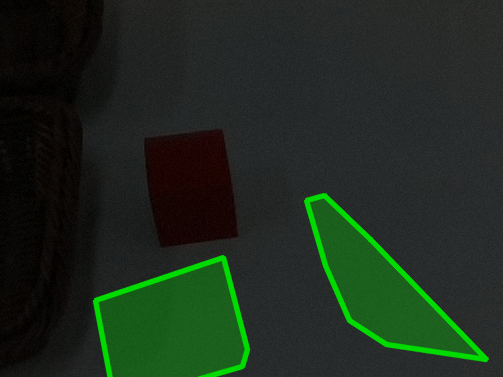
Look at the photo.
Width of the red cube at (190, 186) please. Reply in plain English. Around 0.05 metres, I'd say.
